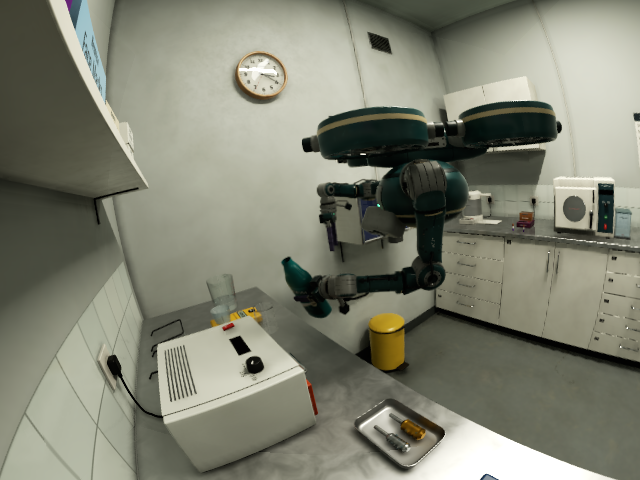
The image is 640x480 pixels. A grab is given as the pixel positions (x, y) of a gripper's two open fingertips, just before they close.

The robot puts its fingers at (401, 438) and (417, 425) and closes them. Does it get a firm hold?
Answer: Yes

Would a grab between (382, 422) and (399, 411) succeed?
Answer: No

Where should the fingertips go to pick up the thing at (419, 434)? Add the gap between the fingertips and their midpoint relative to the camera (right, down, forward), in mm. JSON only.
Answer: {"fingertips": [[404, 438], [426, 432]], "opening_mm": 44, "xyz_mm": [177, 363, 395]}

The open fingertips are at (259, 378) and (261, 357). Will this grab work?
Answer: Yes

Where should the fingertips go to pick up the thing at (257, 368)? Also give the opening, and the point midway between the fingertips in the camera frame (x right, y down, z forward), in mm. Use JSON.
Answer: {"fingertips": [[242, 371], [269, 363]], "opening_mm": 52, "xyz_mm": [-116, 232, 450]}

